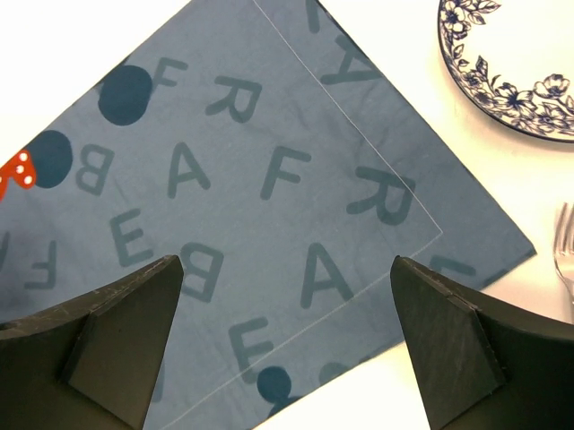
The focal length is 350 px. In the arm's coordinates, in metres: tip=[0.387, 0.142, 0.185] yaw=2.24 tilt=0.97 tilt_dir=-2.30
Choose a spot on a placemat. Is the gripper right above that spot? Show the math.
Placemat: pixel (246, 148)
Going straight down, the gripper lands at: (334, 254)
Offset right in the picture ≈ -0.087 m
Offset up in the picture ≈ 0.107 m
Picture right, in the arm's axes = (cos(yaw), sin(yaw)) = (cos(2.24), sin(2.24)) = (-0.620, 0.784)
Picture up, in the arm's axes = (-sin(yaw), cos(yaw)) = (-0.784, -0.620)
Move = offset right × picture right + offset up × picture up = -0.087 × (-0.620, 0.784) + 0.107 × (-0.784, -0.620) = (-0.030, -0.135) m
New position = tip + move = (0.387, 0.142) + (-0.030, -0.135) = (0.357, 0.007) m
Length of the move = √((-0.030)² + (-0.135)²) = 0.138 m
Lined up (within 0.02 m)? 0.138 ≥ 0.02, so no
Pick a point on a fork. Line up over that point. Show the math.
Fork: pixel (565, 228)
Going straight down, the gripper lands at: (334, 254)
Offset right in the picture ≈ 0.187 m
Offset up in the picture ≈ 0.022 m
Picture right, in the arm's axes = (cos(yaw), sin(yaw)) = (cos(2.24), sin(2.24)) = (-0.620, 0.784)
Picture up, in the arm's axes = (-sin(yaw), cos(yaw)) = (-0.784, -0.620)
Move = offset right × picture right + offset up × picture up = 0.187 × (-0.620, 0.784) + 0.022 × (-0.784, -0.620) = (-0.133, 0.133) m
New position = tip + move = (0.387, 0.142) + (-0.133, 0.133) = (0.254, 0.275) m
Length of the move = √((-0.133)² + 0.133²) = 0.188 m
Already lined up (within 0.02 m)? 0.188 ≥ 0.02, so no
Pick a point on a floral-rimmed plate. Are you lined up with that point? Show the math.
Floral-rimmed plate: pixel (507, 48)
Going straight down, the gripper lands at: (334, 254)
Offset right in the picture ≈ 0.152 m
Offset up in the picture ≈ 0.177 m
Picture right, in the arm's axes = (cos(yaw), sin(yaw)) = (cos(2.24), sin(2.24)) = (-0.620, 0.784)
Picture up, in the arm's axes = (-sin(yaw), cos(yaw)) = (-0.784, -0.620)
Move = offset right × picture right + offset up × picture up = 0.152 × (-0.620, 0.784) + 0.177 × (-0.784, -0.620) = (-0.233, 0.009) m
New position = tip + move = (0.387, 0.142) + (-0.233, 0.009) = (0.154, 0.151) m
Length of the move = √((-0.233)² + 0.009²) = 0.233 m
Lined up (within 0.02 m)? 0.233 ≥ 0.02, so no
